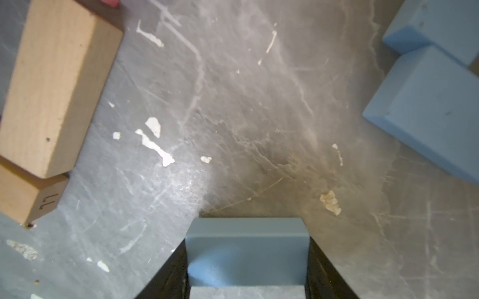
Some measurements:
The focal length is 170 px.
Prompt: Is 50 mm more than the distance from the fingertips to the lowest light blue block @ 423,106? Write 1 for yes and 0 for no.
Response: 0

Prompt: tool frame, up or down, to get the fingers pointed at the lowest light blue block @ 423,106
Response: up

